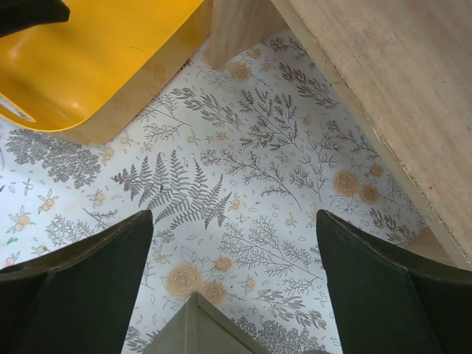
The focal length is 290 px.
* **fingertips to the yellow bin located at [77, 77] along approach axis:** 26.7 cm.
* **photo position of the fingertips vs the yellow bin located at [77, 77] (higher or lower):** Lower.
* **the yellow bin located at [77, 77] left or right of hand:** Left.
